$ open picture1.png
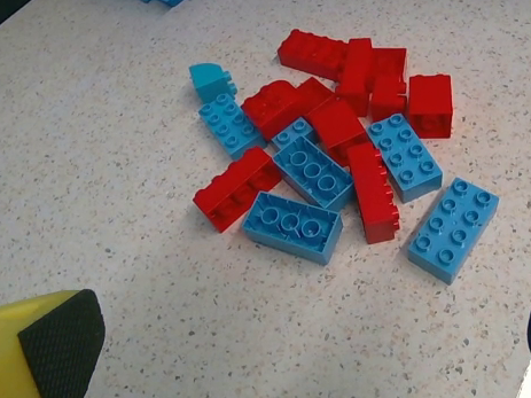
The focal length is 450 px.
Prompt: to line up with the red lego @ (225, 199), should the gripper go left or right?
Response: left

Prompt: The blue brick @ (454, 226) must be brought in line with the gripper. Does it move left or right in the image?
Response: left

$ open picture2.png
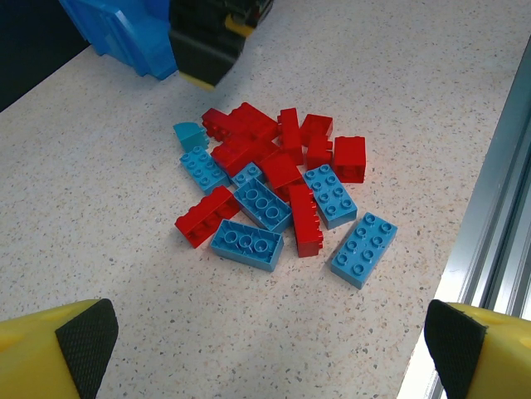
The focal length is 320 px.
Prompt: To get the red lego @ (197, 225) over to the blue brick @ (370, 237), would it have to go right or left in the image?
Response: right

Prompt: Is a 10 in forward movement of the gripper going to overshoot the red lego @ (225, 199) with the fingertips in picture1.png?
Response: yep

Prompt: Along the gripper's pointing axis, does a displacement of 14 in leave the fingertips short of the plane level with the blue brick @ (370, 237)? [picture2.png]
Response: nope

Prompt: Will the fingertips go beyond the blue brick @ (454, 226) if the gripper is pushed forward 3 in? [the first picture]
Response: nope

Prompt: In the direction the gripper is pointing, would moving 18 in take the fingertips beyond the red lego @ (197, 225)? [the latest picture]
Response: yep

